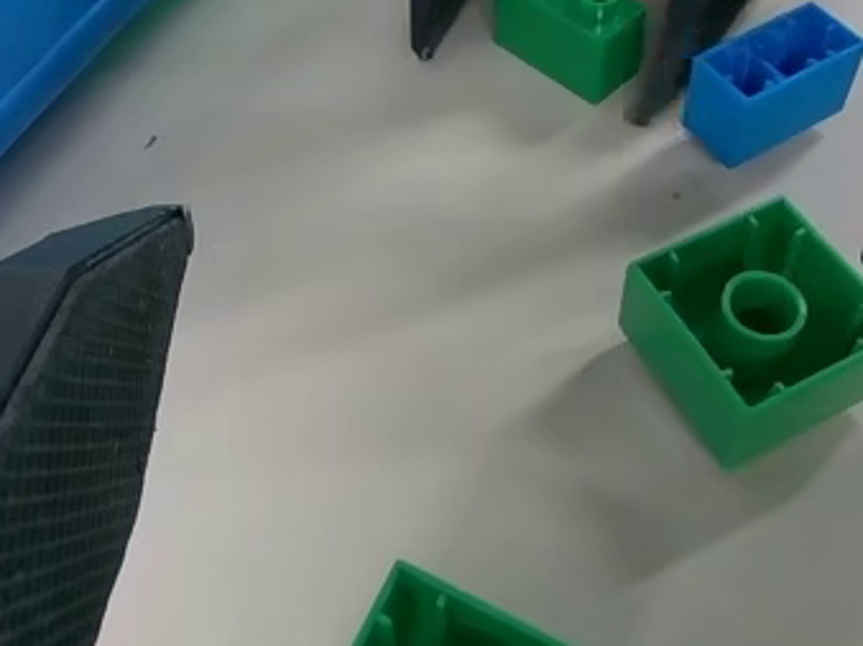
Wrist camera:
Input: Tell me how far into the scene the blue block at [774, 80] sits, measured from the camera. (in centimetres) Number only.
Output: 19.7
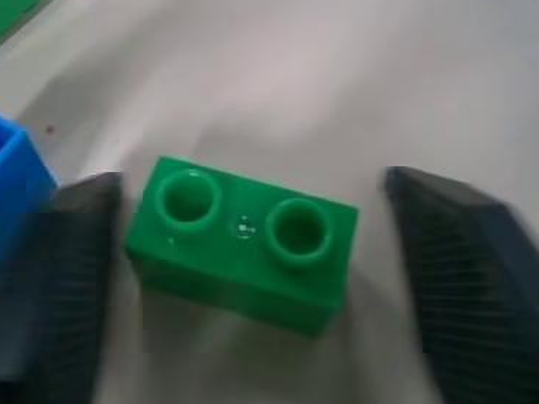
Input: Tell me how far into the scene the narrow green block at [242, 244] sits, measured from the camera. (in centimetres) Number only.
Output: 8.5
